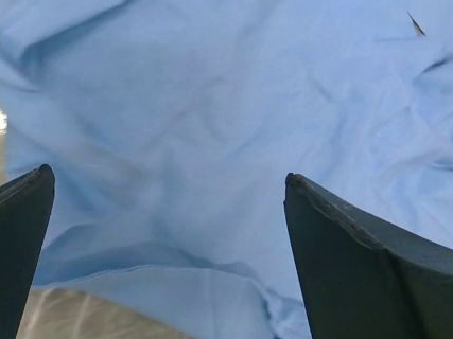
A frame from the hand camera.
is it lined up with the blue cloth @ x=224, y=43 within 4.1 cm or not
No.
40 cm forward along the gripper axis — would that still leave it short of the blue cloth?
No.
